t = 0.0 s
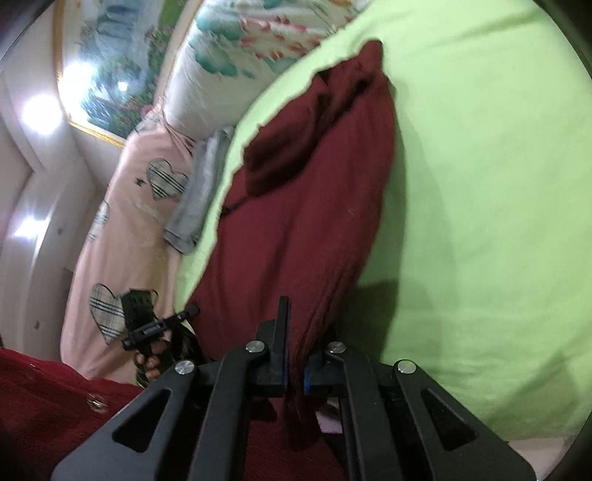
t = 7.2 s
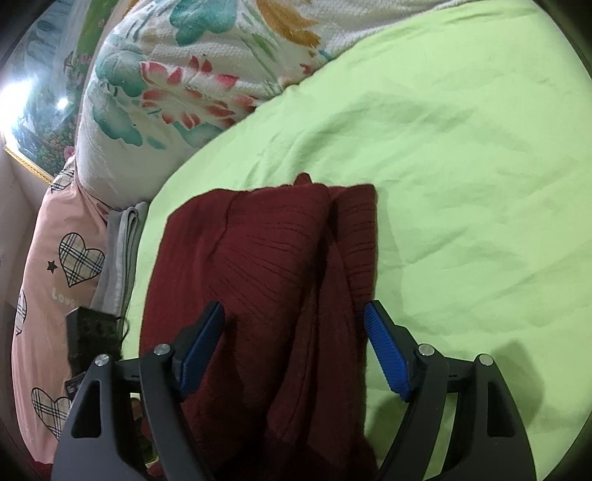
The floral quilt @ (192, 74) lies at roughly 27.4 cm from the camera.
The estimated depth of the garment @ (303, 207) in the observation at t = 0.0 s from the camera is 24.7 cm.
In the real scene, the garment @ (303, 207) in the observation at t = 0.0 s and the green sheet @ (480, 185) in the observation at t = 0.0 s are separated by 18.3 cm, point to point.
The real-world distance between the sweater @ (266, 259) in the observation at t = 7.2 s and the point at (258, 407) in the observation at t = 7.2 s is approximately 8.3 cm.
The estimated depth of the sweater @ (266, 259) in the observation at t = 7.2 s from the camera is 12.7 cm.
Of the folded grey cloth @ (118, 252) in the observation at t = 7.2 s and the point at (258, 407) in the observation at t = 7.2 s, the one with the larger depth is the folded grey cloth @ (118, 252) in the observation at t = 7.2 s.
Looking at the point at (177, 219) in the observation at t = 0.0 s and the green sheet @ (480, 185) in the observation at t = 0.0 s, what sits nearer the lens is the green sheet @ (480, 185) in the observation at t = 0.0 s.
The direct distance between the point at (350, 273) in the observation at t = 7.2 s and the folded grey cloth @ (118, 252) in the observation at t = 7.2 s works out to 70.2 cm.
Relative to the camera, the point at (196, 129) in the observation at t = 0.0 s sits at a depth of 83.8 cm.
